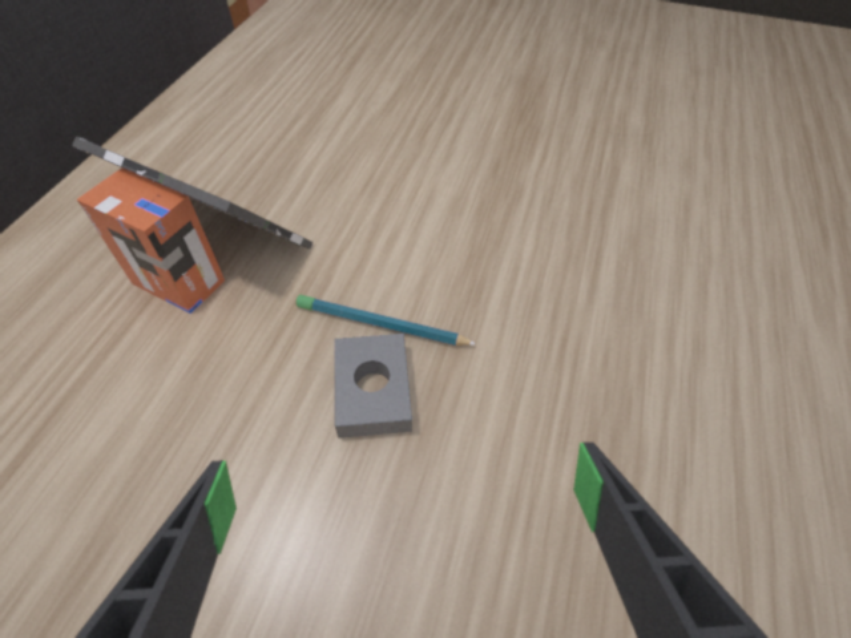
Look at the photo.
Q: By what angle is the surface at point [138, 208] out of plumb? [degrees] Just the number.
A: 90
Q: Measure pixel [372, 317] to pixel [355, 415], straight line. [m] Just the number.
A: 0.08
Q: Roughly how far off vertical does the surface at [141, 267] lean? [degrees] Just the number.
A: 0
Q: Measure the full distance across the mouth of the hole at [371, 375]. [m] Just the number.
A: 0.02
